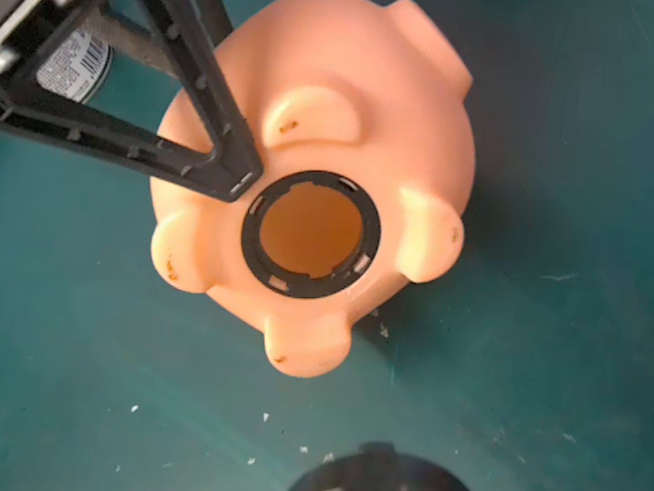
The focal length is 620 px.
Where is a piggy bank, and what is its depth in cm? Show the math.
Position in the image: (350, 79)
Edge pixels: (218, 303), (436, 28)
Size in pixels = sqrt((436 - 218)^2 + (303 - 28)^2) = 351 px
Physical size ≈ 11.0 cm
Distance from the camera = focal length * physical size / size in pixels = 620 * 11.0 / 351 = 19.4 cm
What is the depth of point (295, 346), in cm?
20.9
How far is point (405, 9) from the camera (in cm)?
20.7
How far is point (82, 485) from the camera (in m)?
0.28
